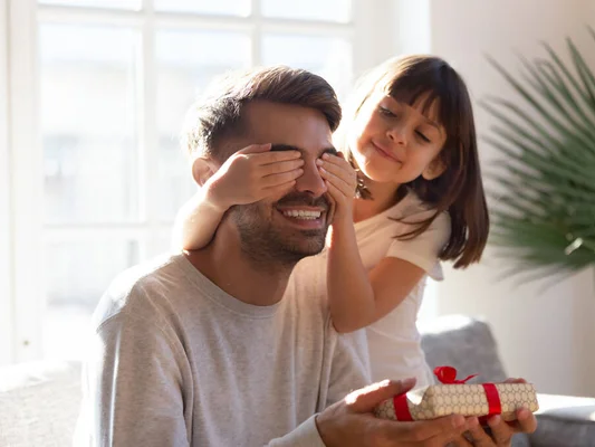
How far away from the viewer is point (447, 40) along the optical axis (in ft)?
10.7

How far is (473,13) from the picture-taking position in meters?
3.33

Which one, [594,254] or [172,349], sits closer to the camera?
[172,349]

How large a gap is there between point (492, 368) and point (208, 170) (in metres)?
1.28

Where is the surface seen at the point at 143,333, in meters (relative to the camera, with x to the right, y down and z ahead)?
(-0.24, 0.17, 1.56)

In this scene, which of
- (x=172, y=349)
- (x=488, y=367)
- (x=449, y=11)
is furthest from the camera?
(x=449, y=11)

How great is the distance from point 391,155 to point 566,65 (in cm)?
168

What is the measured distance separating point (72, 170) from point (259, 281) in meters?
1.33

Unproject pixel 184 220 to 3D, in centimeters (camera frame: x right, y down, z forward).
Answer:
(-20, 0, 174)

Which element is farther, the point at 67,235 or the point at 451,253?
the point at 67,235

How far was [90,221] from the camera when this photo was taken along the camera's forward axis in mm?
2907

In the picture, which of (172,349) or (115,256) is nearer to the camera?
(172,349)

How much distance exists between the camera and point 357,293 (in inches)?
73.8

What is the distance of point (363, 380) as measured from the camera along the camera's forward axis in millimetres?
1855

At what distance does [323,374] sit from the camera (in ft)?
6.00

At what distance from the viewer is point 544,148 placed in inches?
123

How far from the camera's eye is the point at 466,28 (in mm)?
3314

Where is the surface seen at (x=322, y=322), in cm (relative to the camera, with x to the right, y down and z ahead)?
(5, 18, 185)

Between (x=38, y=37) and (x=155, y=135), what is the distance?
1.42 ft

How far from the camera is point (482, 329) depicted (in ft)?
9.17

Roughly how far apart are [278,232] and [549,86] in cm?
210

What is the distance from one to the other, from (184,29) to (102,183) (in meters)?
0.53

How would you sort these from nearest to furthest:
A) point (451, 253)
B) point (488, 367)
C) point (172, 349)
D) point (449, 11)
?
point (172, 349), point (451, 253), point (488, 367), point (449, 11)
